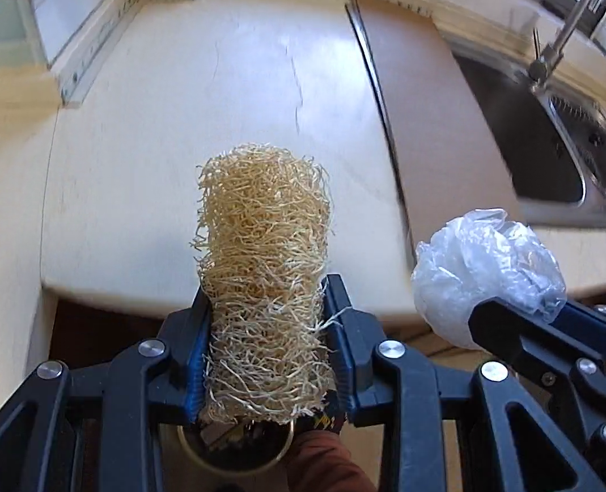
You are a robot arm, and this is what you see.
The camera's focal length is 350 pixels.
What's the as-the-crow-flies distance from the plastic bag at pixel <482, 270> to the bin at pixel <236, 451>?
87.4 cm.
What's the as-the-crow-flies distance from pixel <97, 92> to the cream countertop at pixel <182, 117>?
10.4 cm.
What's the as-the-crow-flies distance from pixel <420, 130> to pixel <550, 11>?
77.9 cm.
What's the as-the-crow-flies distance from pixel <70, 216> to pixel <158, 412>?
23.8 cm.
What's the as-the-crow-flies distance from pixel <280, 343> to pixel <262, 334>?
0.5 cm.
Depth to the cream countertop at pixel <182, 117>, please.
30.2 cm.
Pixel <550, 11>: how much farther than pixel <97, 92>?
32.5 cm.
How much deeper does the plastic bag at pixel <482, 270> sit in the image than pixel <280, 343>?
2.7 cm.
